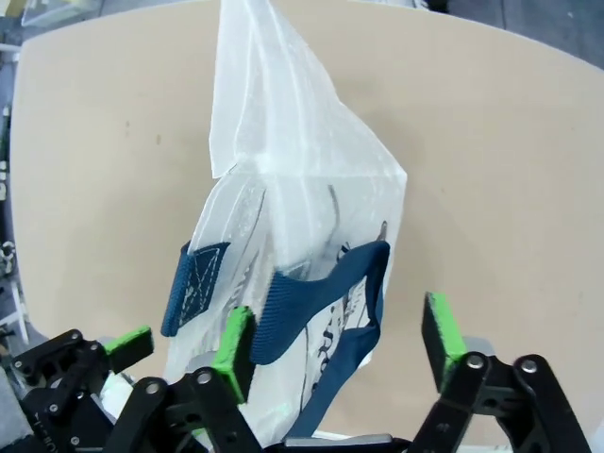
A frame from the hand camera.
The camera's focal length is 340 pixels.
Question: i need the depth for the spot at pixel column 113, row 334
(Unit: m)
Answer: The camera is 0.465 metres from the spot at pixel column 113, row 334.

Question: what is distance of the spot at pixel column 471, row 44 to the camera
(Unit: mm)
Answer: Depth: 332 millimetres.

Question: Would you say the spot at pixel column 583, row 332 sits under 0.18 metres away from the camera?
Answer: No.

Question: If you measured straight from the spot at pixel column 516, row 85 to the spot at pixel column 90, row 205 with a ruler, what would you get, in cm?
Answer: Just about 59.4 centimetres.

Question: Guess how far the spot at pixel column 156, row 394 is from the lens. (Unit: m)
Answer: That's 0.100 metres.

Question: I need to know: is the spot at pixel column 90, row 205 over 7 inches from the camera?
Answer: Yes.

